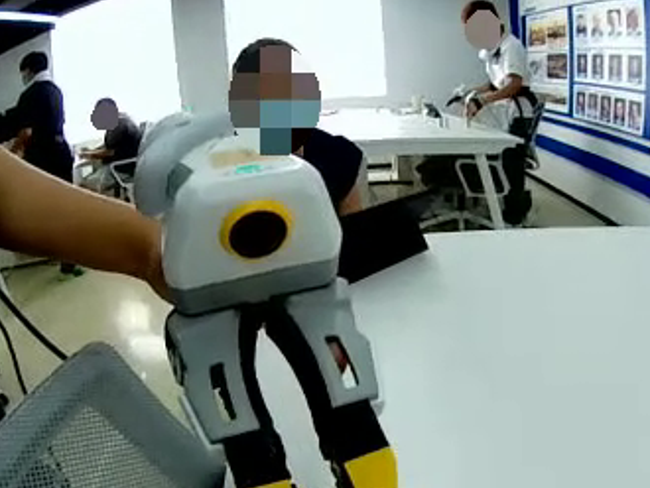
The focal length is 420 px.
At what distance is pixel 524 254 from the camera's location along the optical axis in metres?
0.68

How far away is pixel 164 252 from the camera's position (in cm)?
16.3

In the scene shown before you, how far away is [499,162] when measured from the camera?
230.9cm

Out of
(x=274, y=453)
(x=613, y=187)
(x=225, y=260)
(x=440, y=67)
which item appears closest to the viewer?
(x=274, y=453)

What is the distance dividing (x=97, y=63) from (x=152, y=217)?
539.7 centimetres

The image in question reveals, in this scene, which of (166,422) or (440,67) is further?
(440,67)

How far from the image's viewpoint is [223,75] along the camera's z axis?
432.0cm

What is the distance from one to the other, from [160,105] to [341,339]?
4.98 meters

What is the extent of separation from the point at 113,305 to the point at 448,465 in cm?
249.6

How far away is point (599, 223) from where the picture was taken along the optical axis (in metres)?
2.87

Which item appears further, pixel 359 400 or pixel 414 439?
pixel 414 439

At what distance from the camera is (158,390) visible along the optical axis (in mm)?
1602

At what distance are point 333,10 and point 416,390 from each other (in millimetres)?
4540

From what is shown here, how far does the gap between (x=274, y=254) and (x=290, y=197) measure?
0.03 metres

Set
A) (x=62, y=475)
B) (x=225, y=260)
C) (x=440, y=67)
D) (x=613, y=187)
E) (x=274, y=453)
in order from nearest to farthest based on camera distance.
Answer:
(x=274, y=453) → (x=225, y=260) → (x=62, y=475) → (x=613, y=187) → (x=440, y=67)

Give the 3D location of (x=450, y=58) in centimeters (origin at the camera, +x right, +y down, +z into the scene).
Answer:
(133.9, -209.5, 414.0)

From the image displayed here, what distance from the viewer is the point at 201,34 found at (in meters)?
4.15

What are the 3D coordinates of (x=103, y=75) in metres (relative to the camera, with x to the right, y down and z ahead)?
(-2.694, -2.141, 4.299)

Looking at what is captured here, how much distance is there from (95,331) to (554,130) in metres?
4.11

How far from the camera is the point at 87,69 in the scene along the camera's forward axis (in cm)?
426.3

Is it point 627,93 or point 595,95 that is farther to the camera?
point 595,95

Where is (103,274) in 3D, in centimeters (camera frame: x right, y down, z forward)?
(-167.7, 18.6, 283.3)

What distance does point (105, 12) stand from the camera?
4013mm
